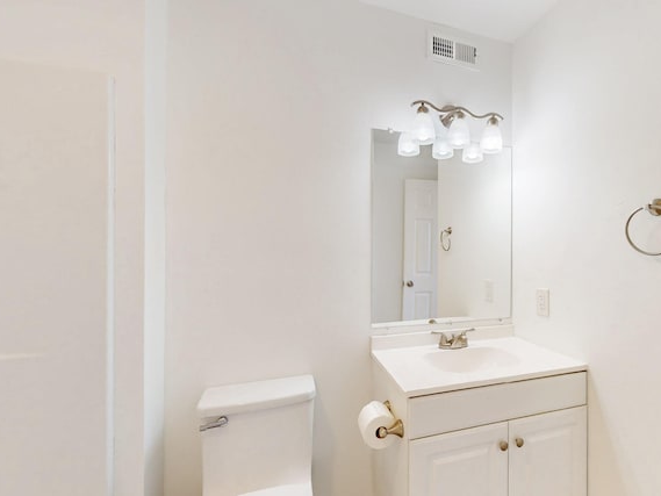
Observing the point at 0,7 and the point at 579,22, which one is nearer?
the point at 0,7

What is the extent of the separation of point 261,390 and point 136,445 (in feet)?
1.32

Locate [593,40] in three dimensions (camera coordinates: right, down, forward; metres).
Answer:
(1.09, -0.86, 1.11)

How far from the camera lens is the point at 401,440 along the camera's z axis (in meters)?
0.97

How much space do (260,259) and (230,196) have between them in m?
0.29

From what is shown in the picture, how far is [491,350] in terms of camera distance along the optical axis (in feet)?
4.36

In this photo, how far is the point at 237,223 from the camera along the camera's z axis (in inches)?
46.6

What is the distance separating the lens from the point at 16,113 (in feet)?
2.66

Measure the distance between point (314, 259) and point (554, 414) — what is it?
45.3 inches

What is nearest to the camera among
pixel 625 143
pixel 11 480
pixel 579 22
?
pixel 11 480

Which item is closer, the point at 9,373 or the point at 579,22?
the point at 9,373

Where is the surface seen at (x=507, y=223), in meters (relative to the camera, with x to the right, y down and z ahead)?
(0.99, -0.14, 1.51)

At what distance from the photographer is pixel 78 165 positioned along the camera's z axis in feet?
2.78

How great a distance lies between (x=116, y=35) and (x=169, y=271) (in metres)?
0.79

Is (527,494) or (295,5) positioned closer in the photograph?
(527,494)

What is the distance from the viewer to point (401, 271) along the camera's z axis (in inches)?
54.5

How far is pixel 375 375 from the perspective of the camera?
1.27m

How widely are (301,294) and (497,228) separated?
1143 mm

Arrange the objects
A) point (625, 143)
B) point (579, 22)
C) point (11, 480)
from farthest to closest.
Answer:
point (579, 22) > point (625, 143) > point (11, 480)

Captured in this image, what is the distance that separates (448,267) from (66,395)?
61.1 inches

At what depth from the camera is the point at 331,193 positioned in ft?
4.21

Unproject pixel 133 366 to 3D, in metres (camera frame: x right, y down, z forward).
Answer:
(-0.61, 0.37, 0.89)

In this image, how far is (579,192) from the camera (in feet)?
3.78
